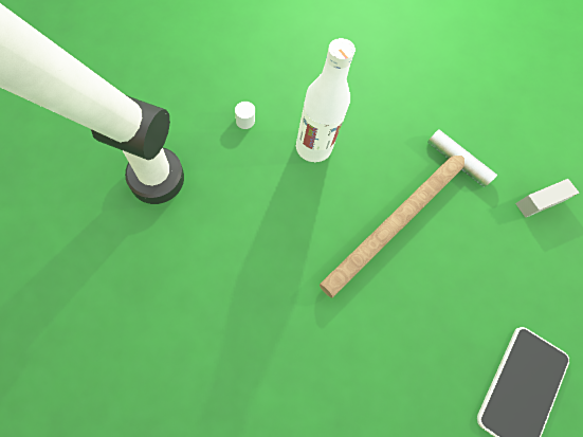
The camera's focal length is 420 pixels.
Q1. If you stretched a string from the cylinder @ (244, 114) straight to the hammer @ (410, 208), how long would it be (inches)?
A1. Around 11.5 inches

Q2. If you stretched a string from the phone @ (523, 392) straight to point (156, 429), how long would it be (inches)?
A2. Around 18.6 inches

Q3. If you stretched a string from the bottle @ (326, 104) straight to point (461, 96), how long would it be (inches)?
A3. Around 13.1 inches

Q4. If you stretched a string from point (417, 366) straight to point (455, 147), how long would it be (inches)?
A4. Around 13.2 inches

